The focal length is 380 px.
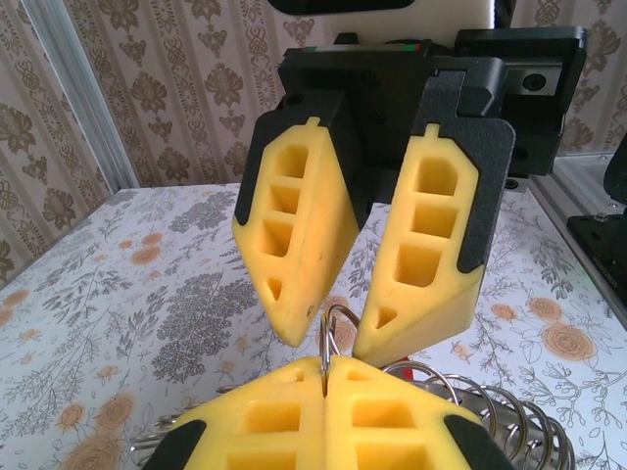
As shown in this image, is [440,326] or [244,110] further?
[244,110]

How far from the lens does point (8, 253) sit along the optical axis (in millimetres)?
548

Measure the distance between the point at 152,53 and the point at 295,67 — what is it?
624mm

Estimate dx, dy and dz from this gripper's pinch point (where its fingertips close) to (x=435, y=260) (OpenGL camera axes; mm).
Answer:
(29, 28, -4)

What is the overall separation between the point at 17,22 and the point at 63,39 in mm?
60

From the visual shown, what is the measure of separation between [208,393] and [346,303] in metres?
0.16

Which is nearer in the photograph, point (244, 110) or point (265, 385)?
point (265, 385)

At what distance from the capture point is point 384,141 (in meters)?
0.14

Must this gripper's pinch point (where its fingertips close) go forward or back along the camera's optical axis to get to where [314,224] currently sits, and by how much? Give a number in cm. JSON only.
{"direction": "forward", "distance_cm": 2.2}

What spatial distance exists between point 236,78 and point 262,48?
0.07 metres

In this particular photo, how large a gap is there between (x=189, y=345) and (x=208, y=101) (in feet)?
1.48

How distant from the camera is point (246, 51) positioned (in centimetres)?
61.0

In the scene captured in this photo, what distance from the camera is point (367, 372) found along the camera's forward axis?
0.08 metres

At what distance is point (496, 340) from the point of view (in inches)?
13.34

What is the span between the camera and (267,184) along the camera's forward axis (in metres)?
0.12

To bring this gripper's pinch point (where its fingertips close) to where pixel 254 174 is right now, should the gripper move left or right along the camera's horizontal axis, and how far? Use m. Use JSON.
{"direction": "left", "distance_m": 0.021}

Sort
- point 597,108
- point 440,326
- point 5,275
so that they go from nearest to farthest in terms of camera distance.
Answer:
point 440,326 < point 5,275 < point 597,108

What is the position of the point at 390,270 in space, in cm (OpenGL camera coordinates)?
(1.9, -0.9, -9.7)

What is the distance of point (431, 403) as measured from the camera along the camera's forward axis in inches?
2.66

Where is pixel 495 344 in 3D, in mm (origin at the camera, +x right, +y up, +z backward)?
(158, -96, -336)

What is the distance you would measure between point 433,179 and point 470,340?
0.28 m

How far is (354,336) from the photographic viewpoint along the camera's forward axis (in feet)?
1.19

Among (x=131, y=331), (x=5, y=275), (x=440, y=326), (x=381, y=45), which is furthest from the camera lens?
(x=5, y=275)

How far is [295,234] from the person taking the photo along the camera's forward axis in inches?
4.35

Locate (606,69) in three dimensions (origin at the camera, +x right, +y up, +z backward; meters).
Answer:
(0.429, 0.246, -0.559)

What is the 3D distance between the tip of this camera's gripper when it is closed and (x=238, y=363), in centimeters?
28.2

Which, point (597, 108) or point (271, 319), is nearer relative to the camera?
point (271, 319)
